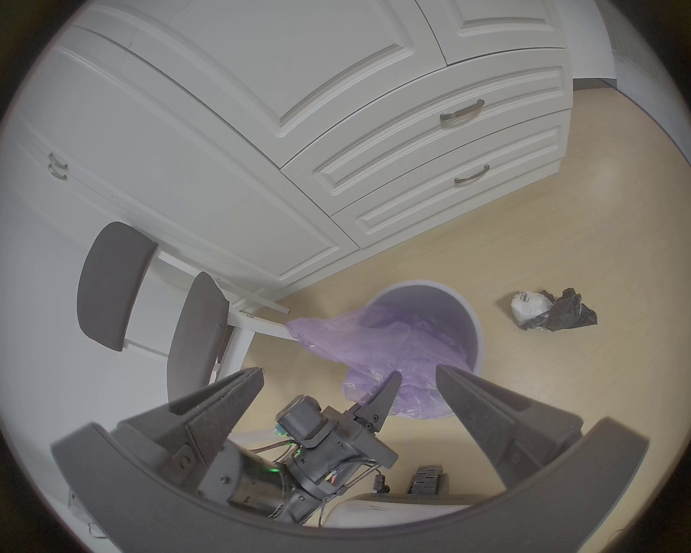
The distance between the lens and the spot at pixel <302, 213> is 19 inches.
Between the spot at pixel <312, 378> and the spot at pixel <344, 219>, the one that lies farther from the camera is the spot at pixel <312, 378>.
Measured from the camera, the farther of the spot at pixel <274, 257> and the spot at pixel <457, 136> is the spot at pixel <274, 257>.
